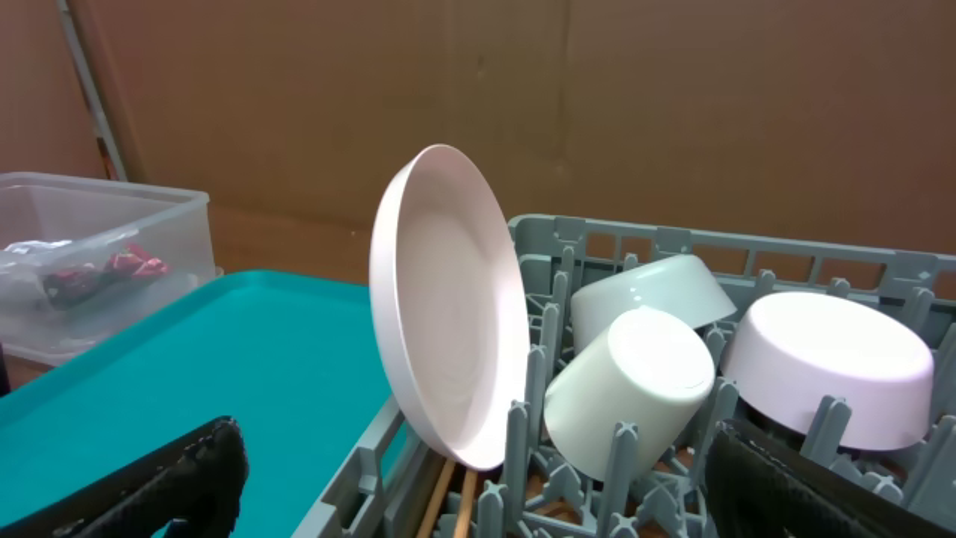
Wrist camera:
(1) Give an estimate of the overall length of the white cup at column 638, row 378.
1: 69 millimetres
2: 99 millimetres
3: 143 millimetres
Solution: 2
